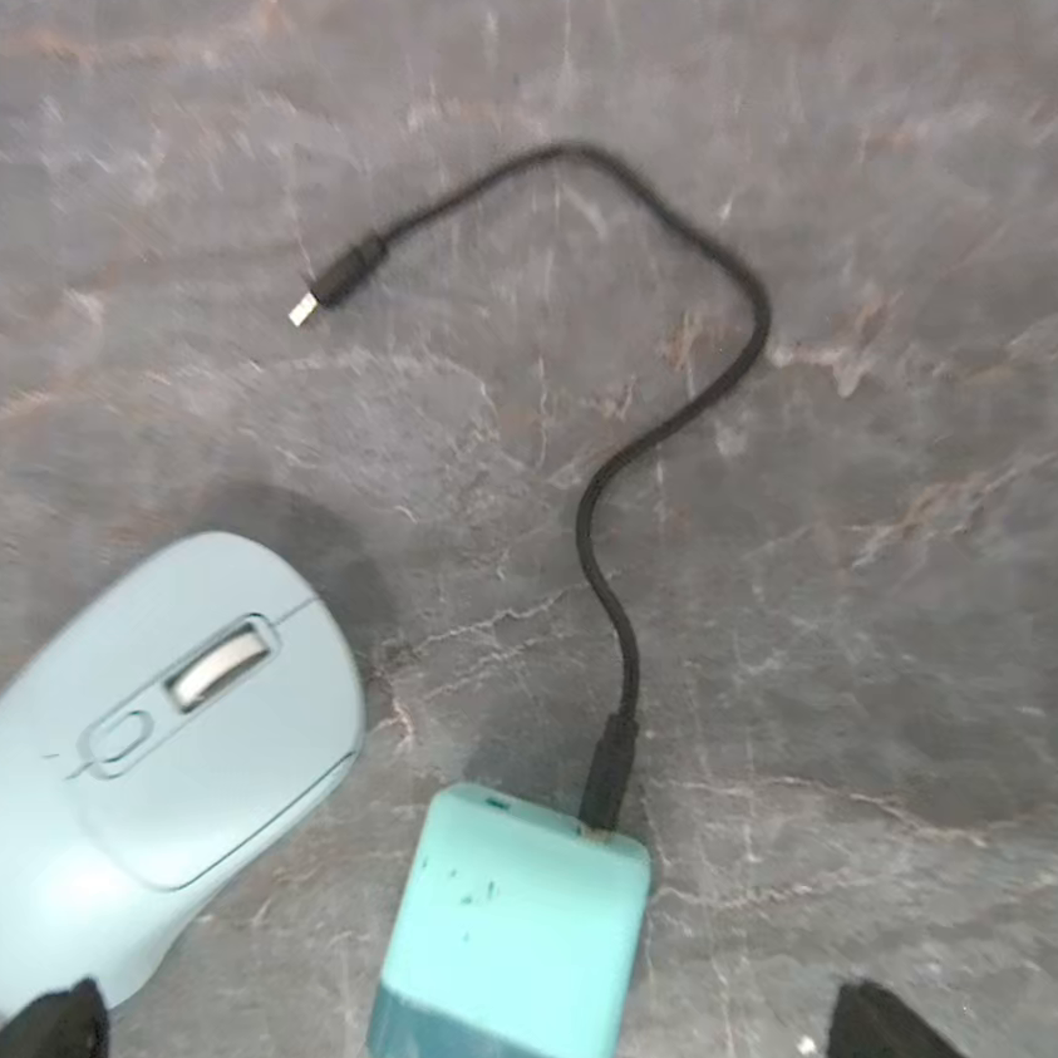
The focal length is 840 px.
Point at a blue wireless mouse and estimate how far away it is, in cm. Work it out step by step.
Pixel: (136, 764)
Opposite edges: (18, 674), (230, 881)
Size in pixels = sqrt((230 - 18)^2 + (881 - 674)^2) = 296 px
Real size: about 5.4 cm
Distance from the camera = focal length * real size / size in pixels = 840 * 5.4 / 296 = 15.3 cm
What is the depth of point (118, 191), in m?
0.211
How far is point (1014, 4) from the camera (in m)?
0.169
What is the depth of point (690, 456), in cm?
17.2
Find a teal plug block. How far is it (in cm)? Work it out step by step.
Pixel: (512, 946)
Opposite edges: (393, 927), (627, 992)
Size in pixels = sqrt((627 - 393)^2 + (992 - 927)^2) = 243 px
Real size: about 4.1 cm
Distance from the camera = focal length * real size / size in pixels = 840 * 4.1 / 243 = 14.2 cm
